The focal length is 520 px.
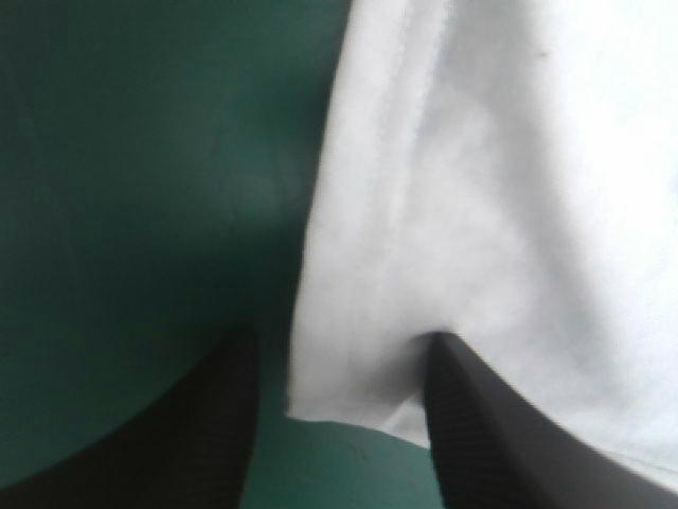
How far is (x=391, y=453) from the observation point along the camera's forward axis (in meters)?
0.120

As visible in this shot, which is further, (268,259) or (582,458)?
(268,259)

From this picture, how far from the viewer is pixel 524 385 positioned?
4.62 inches

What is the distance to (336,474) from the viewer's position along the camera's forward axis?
121 mm

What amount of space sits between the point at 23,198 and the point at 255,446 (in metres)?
0.074

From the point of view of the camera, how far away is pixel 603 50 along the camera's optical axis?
93 millimetres

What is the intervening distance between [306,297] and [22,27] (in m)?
0.075

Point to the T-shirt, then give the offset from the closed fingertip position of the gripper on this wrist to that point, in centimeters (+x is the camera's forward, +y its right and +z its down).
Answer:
[477, 158], offset (-2.2, 2.5, -4.6)

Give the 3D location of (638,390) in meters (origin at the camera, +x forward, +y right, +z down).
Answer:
(0.114, 0.065, 0.035)

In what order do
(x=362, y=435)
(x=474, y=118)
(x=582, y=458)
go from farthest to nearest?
(x=362, y=435)
(x=474, y=118)
(x=582, y=458)

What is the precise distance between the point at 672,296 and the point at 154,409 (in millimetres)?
101

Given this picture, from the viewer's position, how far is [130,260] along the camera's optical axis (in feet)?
0.362

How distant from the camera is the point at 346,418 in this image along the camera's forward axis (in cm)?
12.1

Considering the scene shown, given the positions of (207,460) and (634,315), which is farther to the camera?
(634,315)

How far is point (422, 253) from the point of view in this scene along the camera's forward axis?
0.108 meters

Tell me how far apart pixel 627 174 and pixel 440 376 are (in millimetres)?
54

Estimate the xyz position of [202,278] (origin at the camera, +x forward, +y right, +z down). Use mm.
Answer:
(111, -29, 10)

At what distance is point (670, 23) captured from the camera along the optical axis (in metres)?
0.094
